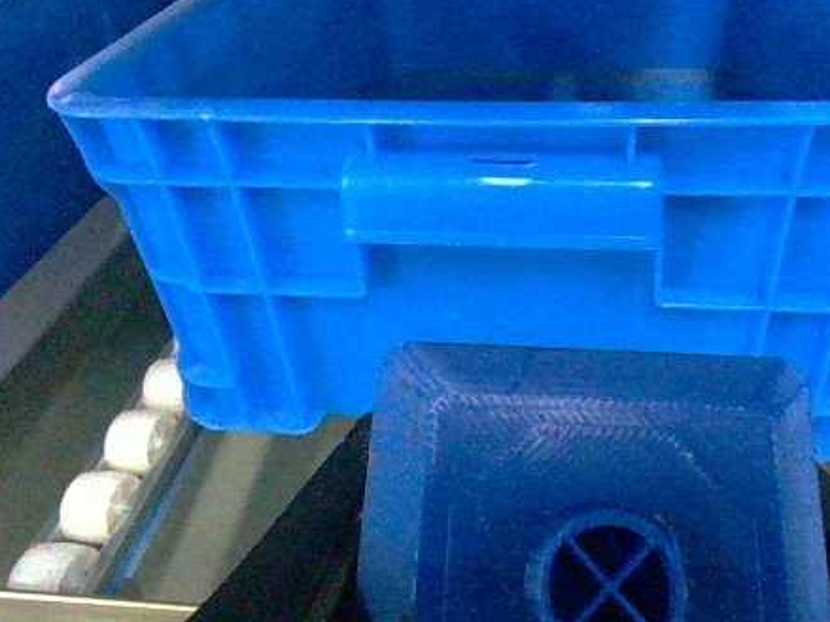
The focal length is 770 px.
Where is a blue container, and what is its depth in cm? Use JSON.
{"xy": [520, 560], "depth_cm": 6.3}
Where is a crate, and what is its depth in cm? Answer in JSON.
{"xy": [403, 184], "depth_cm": 24.5}
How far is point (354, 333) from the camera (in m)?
0.308
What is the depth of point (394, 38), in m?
0.660
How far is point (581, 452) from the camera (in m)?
0.065
